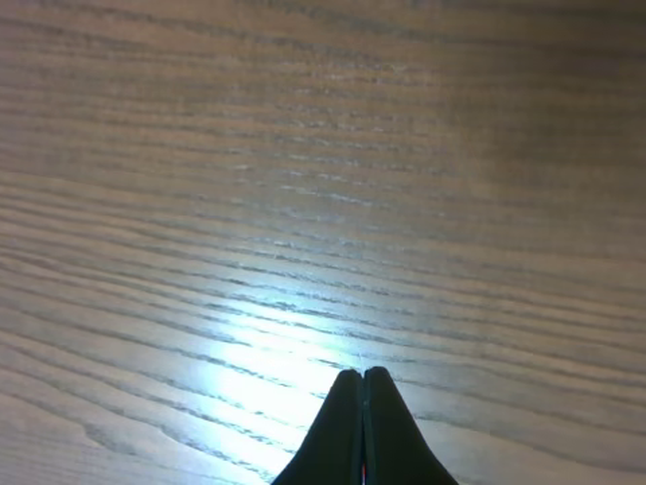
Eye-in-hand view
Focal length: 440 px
Which is farther away in this picture, point (3,398) or point (385,349)?
A: point (385,349) B: point (3,398)
B
What's the camera's distance to point (143,251)?
A: 19.7 centimetres B: 10.5 centimetres
A
What depth does the camera see point (551,381) at?
A: 10.6 centimetres B: 6.9 centimetres C: 16.2 centimetres D: 24.8 centimetres
C
is point (125,179) closer than 30 centimetres to the camera
A: Yes B: No
A
